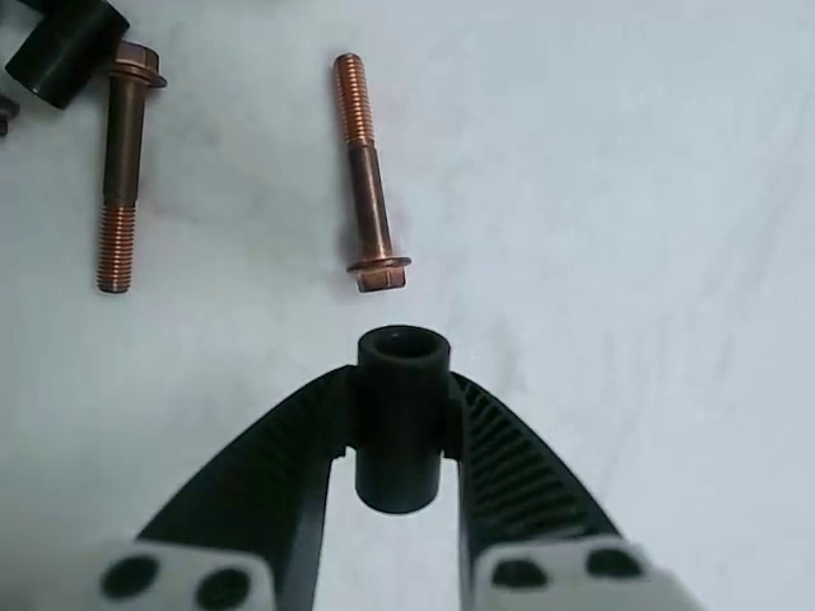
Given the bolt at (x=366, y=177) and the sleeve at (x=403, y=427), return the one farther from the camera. bolt
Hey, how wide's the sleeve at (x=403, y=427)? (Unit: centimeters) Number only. 2.1
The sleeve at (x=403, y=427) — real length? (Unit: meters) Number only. 0.044
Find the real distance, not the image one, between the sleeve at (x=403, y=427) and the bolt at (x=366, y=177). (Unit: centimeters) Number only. 8.8
